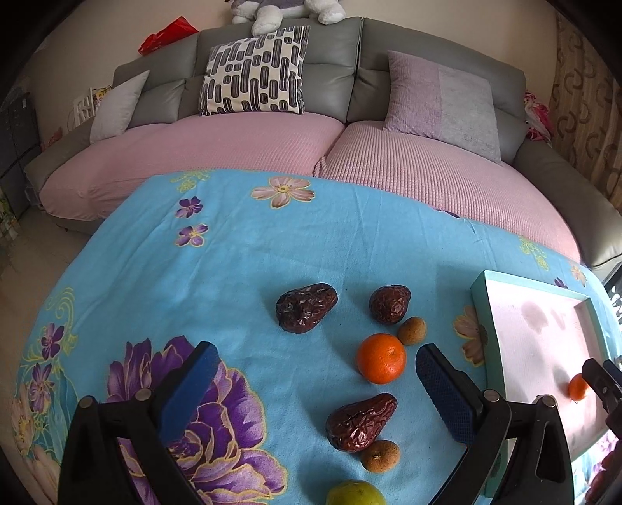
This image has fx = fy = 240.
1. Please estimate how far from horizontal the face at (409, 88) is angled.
~49 deg
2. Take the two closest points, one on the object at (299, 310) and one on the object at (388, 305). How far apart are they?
~2.8 cm
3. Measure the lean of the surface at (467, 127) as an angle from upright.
~31 deg
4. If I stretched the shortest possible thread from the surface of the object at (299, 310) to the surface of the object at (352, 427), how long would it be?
~6.4 cm
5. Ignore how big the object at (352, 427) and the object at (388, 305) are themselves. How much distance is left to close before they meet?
~6.1 cm
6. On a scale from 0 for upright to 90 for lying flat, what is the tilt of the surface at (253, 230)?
~90 deg
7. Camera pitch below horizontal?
~46 deg
